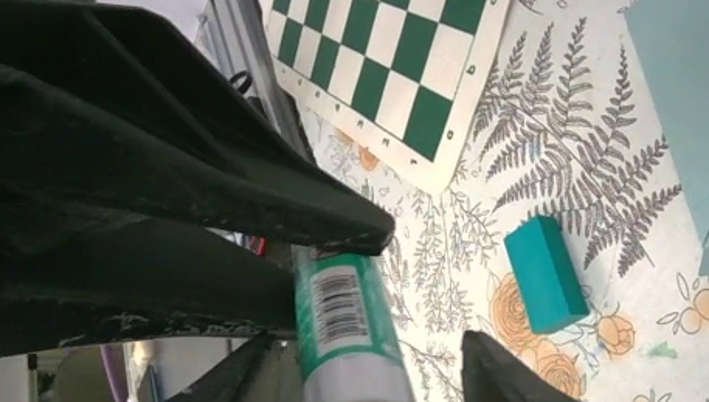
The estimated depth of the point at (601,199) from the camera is 29.4 cm.
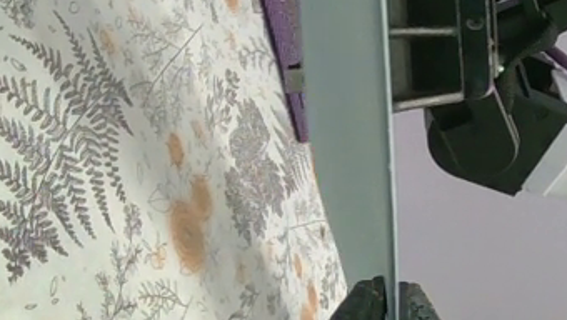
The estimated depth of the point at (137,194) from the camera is 40.6 cm.
